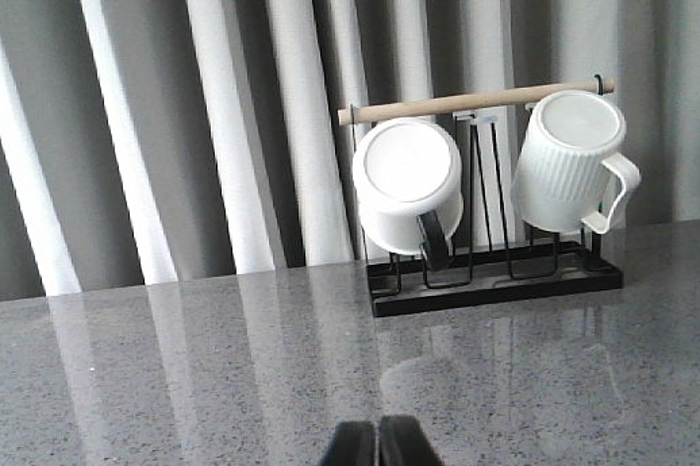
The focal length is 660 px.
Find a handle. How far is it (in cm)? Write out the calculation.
Location: (434, 246)
Opposite edges: (423, 213), (442, 270)
Size in the image = √((442 − 423)² + (270 − 213)²) = 60 px
Real size ≈ 5.0 cm
Distance from the camera = focal length × real size ÷ size in the image = 660 × 5.0 ÷ 60 = 55.0 cm
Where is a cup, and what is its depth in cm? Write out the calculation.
Location: (575, 134)
Opposite edges: (562, 231), (599, 97)
Size in the image = √((599 − 562)² + (231 − 97)²) = 139 px
Real size ≈ 11.6 cm
Distance from the camera = focal length × real size ÷ size in the image = 660 × 11.6 ÷ 139 = 55.1 cm
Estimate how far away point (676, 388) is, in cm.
41.1
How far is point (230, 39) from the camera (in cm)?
70.2
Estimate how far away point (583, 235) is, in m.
0.622
